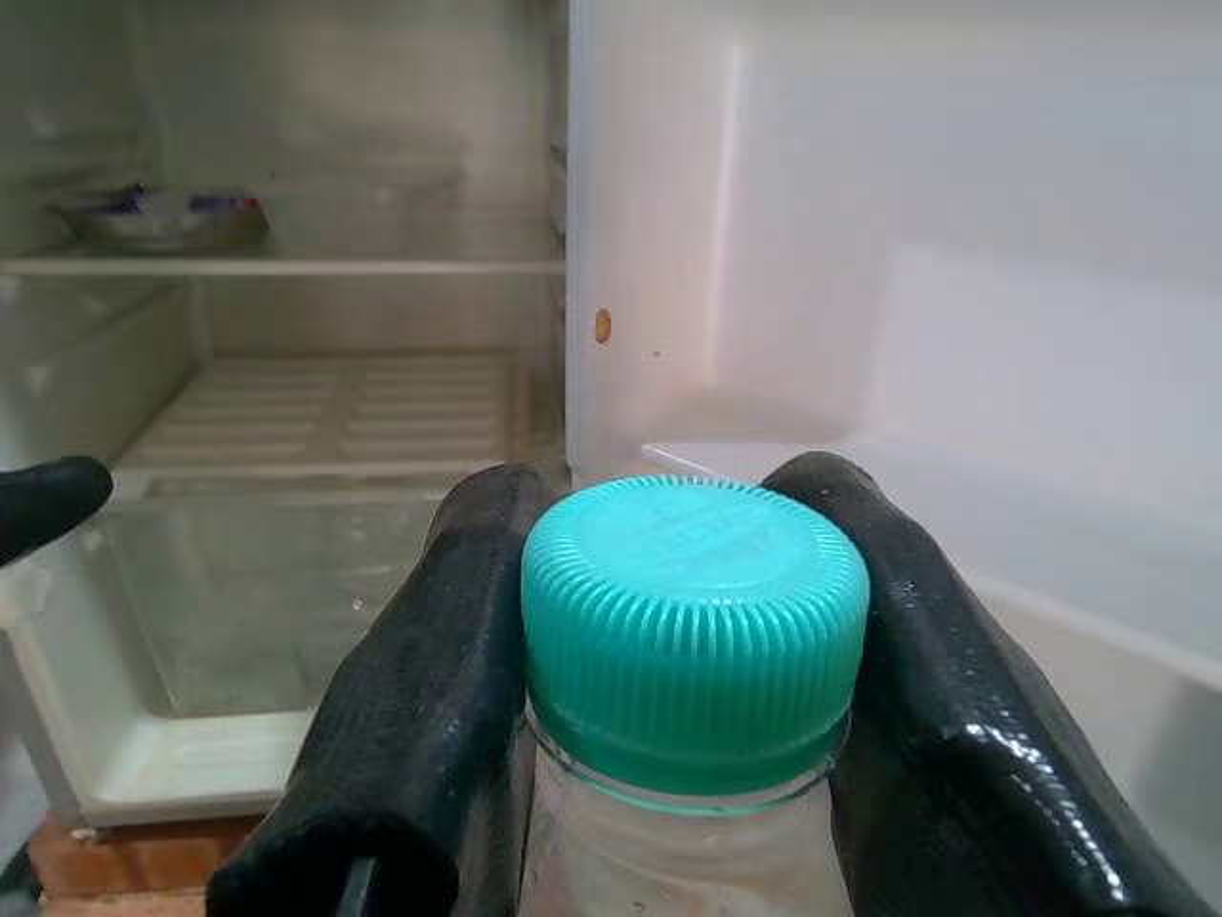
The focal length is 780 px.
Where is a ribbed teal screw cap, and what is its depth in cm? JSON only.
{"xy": [694, 606], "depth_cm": 6.1}
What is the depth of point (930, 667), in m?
0.06
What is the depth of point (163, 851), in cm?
64.3
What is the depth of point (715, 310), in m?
0.35
